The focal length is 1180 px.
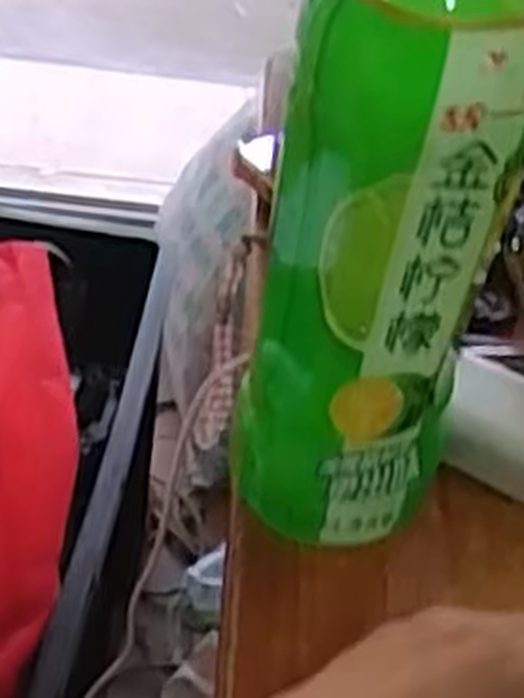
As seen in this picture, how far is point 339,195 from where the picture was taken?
297mm

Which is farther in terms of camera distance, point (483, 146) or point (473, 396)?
point (473, 396)

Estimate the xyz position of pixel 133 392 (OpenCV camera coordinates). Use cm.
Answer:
(-9.4, 3.2, 86.0)

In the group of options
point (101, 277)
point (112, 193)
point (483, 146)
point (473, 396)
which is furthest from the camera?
point (112, 193)

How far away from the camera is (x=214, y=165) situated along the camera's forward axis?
119.3 cm

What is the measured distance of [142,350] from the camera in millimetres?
884

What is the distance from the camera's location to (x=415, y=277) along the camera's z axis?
30.4 centimetres

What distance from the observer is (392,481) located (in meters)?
0.350

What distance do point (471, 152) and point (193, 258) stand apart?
898mm

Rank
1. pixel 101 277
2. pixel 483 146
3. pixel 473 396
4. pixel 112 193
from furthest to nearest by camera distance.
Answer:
pixel 112 193 > pixel 101 277 > pixel 473 396 > pixel 483 146

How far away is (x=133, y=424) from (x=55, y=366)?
0.156 m

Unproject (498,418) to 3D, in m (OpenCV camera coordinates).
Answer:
(0.077, 0.023, 0.391)

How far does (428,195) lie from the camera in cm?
28.6

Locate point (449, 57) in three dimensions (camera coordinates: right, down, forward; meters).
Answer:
(0.040, -0.061, 0.263)

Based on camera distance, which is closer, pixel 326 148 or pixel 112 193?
pixel 326 148

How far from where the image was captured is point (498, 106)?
27.3cm

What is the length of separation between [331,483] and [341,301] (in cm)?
6.2

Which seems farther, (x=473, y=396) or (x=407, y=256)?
(x=473, y=396)

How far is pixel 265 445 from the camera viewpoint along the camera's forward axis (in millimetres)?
364

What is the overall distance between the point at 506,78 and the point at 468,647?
0.126m

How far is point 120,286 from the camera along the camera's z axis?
0.982 metres

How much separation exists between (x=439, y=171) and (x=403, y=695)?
11.9cm

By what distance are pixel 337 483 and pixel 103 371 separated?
1.997 feet
